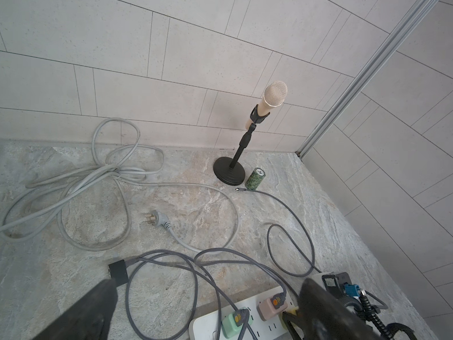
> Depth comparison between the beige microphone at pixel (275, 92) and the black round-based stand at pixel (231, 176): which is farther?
The black round-based stand
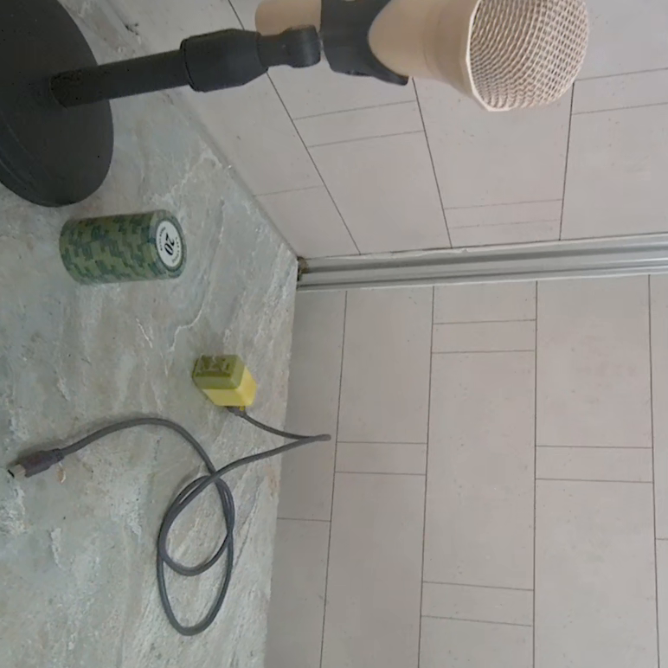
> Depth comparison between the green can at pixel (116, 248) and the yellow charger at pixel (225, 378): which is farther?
The yellow charger
